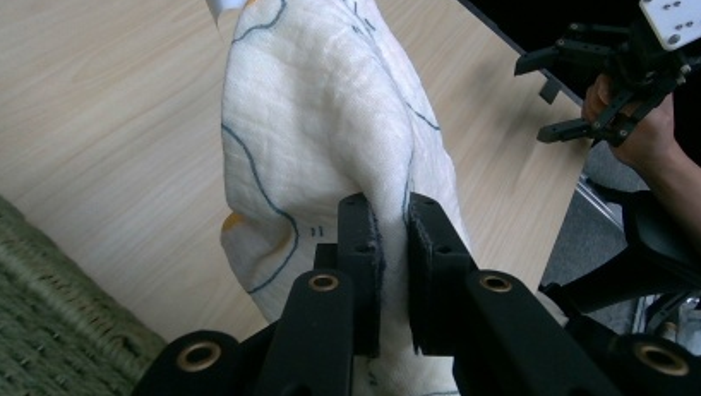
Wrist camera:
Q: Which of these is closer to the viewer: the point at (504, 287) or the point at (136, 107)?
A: the point at (504, 287)
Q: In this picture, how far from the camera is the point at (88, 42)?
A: 298 millimeters
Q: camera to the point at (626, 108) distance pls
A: 338 millimeters
